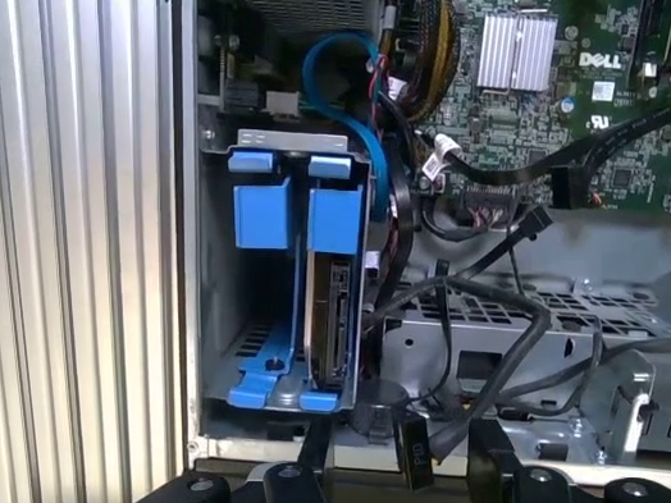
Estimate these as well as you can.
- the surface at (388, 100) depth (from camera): 25.3cm
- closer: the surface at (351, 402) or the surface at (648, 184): The surface at (351, 402)
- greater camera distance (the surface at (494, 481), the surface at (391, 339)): The surface at (391, 339)
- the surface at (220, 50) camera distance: 21.7cm
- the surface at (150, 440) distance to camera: 41.0cm
